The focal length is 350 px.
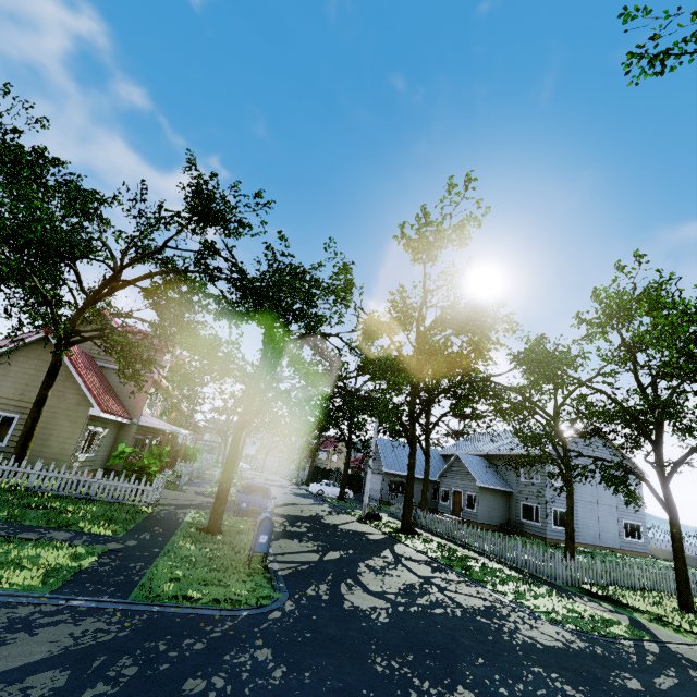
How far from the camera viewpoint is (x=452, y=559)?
46.9 feet

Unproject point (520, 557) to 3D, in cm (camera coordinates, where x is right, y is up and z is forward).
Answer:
(754, -917, 1533)

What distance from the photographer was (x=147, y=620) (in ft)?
18.6

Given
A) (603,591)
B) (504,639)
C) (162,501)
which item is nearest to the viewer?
(504,639)

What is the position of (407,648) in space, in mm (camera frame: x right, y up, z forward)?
(1068, -5401, 6273)

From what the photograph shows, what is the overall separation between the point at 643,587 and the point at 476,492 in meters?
13.9

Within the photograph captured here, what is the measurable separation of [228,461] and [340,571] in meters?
5.12

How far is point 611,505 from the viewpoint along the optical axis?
90.9 ft

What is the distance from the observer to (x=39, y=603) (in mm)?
5609

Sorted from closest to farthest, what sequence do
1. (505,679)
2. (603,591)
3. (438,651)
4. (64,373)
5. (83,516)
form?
(505,679) → (438,651) → (83,516) → (603,591) → (64,373)

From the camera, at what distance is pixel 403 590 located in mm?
9531

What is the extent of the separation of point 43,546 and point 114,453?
6.91 m

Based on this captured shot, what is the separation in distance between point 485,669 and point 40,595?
7.64 meters

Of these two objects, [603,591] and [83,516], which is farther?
[603,591]

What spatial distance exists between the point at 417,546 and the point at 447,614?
8.61 m

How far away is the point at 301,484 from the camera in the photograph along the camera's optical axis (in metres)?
47.0

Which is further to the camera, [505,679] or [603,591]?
[603,591]

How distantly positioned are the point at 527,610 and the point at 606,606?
14.0 ft

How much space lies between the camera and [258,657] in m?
5.18

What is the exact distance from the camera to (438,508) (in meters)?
33.6

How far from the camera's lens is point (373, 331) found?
16.8 meters

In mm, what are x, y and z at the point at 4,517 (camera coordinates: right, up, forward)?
(-9212, -4540, 9344)

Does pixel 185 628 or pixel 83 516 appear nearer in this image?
pixel 185 628
